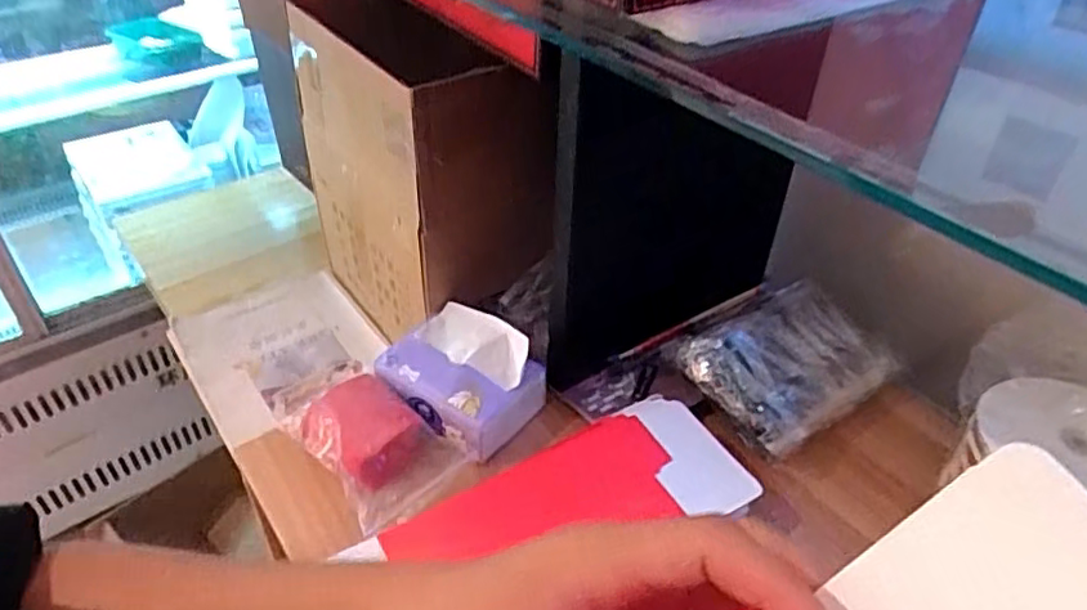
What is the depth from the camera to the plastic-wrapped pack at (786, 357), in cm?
72.6
